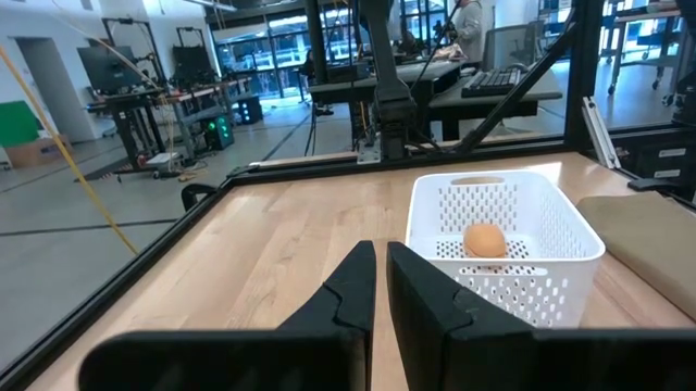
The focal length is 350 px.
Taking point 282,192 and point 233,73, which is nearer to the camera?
point 282,192

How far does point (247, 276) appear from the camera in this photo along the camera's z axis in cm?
44.9

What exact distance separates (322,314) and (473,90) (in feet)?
3.618

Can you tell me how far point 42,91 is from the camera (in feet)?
14.799

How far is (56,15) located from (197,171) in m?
2.956

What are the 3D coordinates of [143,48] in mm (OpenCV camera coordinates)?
(-2525, -1833, 4232)

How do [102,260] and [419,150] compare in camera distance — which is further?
[102,260]

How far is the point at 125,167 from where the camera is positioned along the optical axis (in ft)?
12.974

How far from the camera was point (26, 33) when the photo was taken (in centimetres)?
415.6

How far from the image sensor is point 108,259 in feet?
7.448

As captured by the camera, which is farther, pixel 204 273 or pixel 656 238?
pixel 204 273

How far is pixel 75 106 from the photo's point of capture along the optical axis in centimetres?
460.4

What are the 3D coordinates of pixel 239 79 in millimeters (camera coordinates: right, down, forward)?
(-1435, -1541, 4528)

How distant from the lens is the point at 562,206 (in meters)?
0.355

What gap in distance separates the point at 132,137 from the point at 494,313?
4.435 m

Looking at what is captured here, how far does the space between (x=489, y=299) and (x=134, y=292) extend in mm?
425

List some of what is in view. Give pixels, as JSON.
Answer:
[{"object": "tupperware", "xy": [506, 239]}]

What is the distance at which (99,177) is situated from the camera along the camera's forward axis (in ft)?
12.819
